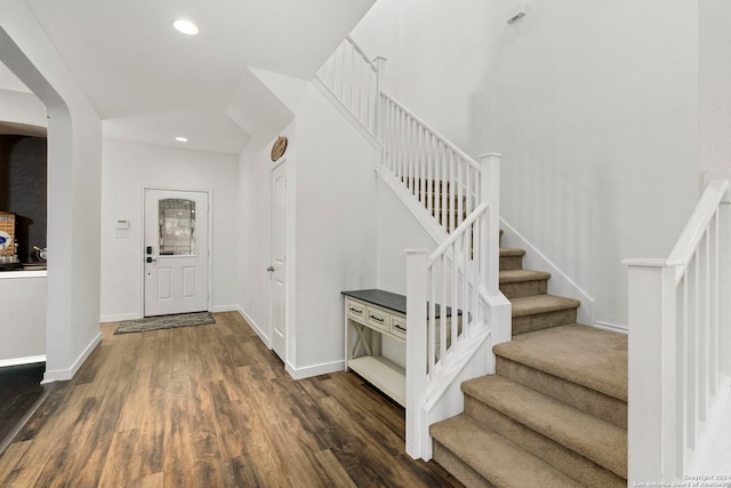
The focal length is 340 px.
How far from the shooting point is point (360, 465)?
1930 mm

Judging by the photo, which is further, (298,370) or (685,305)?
(298,370)

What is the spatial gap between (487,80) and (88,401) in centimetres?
462

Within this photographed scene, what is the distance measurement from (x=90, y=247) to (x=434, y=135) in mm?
3748

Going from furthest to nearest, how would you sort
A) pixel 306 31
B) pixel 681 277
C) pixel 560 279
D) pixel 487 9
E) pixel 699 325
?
pixel 487 9 → pixel 560 279 → pixel 306 31 → pixel 699 325 → pixel 681 277

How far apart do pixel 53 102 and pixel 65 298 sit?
1.73 metres

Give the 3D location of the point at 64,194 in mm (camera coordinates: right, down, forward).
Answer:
(-2724, -444, 3109)

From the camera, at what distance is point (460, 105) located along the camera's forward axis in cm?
391

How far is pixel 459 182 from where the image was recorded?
8.57ft

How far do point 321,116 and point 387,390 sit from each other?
2.51 metres

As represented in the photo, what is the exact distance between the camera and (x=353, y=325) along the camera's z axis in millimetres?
3326

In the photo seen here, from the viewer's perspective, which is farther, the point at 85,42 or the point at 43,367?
the point at 43,367

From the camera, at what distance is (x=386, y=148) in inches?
137

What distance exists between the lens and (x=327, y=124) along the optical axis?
3301 millimetres

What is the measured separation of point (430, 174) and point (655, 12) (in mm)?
1849

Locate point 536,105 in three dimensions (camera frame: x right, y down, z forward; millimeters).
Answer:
(1559, -1262, 3137)

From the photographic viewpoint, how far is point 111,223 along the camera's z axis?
518 centimetres

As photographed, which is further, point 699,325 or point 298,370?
point 298,370

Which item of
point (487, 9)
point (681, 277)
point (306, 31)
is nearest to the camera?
point (681, 277)

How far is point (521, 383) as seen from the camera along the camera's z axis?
2.08 m

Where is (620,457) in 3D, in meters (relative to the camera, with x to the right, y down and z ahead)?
(1.04, 0.87, 1.40)

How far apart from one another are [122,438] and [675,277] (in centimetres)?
299

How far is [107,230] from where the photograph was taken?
5.17m
